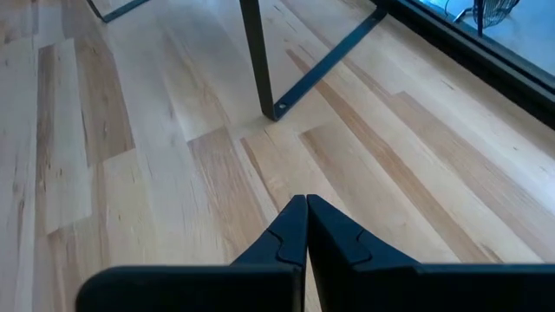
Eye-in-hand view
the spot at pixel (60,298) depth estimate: 19.1 centimeters
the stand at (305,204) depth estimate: 9.4 centimeters
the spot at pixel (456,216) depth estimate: 19.9 centimeters
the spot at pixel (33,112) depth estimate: 29.7 centimeters
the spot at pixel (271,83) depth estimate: 29.0 centimeters
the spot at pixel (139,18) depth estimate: 38.6 centimeters
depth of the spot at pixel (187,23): 36.7 centimeters
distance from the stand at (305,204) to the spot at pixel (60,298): 20.4 centimeters
